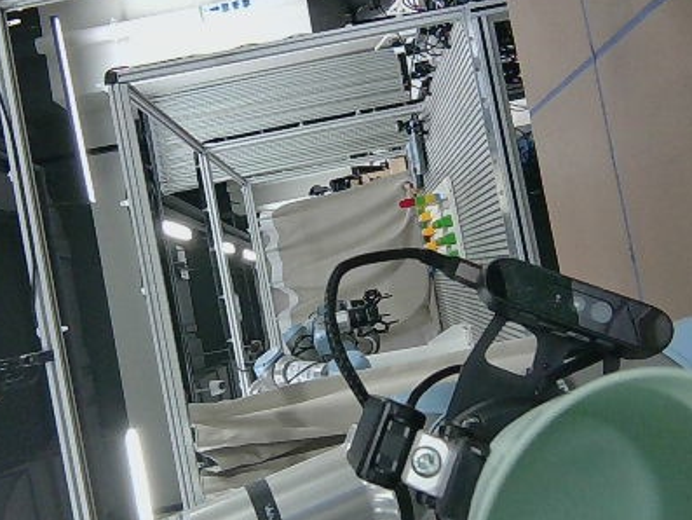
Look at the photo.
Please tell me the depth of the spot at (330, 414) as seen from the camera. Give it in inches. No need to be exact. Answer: 78 in
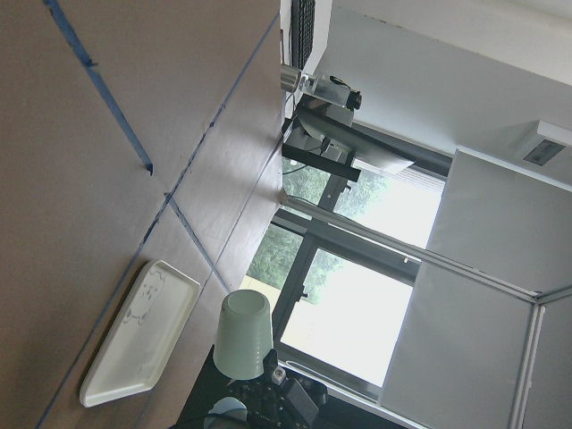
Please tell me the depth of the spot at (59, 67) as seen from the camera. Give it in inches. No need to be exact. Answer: 13 in
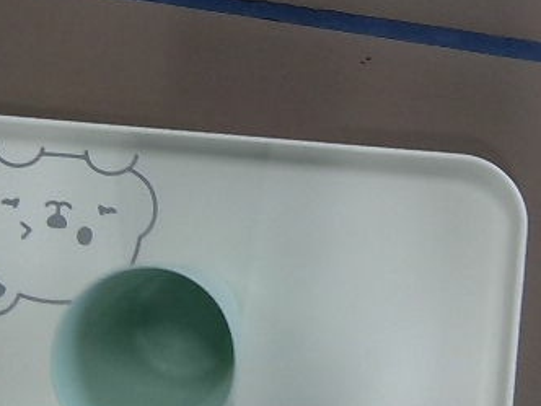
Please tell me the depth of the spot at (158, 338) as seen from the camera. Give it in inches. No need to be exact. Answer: 15 in
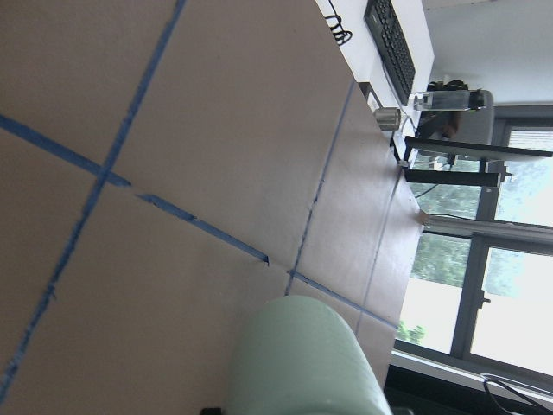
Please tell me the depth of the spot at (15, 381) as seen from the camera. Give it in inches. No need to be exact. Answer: 13 in
